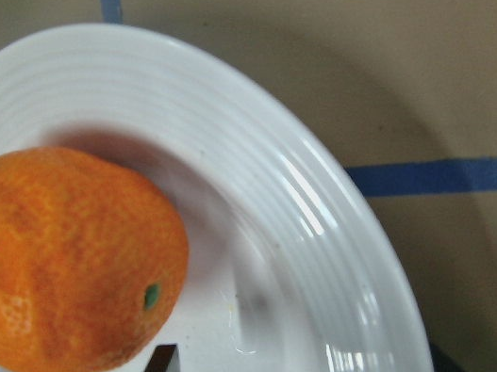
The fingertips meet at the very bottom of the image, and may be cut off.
(1) How much up-down offset separates the orange at 74,245 from the TCP's approach line in the tool frame? In inches, please.
Solution: up: 2.0 inches
(2) side-to-side offset of the orange at 74,245 from fingertips
In inches, please.
Solution: left: 2.5 inches
(3) For a student exercise: find the displacement, in the gripper frame, from the fingertips to the plate at 293,325. In inches, please.
Solution: left: 0.1 inches, up: 0.8 inches and back: 0.6 inches
